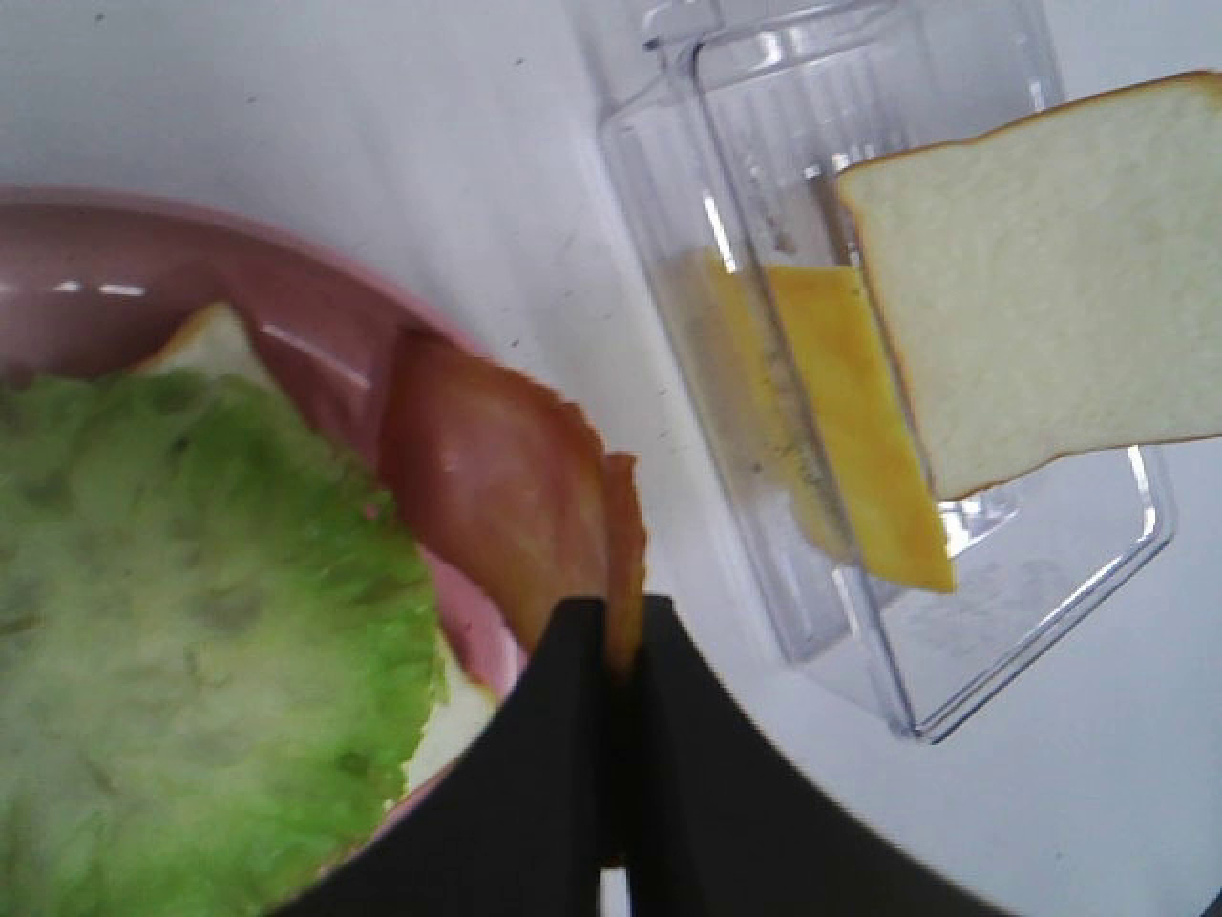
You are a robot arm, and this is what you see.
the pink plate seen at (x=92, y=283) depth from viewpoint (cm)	18
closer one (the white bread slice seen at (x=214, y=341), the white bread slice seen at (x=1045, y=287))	white bread slice seen at (x=214, y=341)
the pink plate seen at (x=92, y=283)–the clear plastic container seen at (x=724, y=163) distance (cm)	13
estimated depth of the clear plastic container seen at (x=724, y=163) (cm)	22
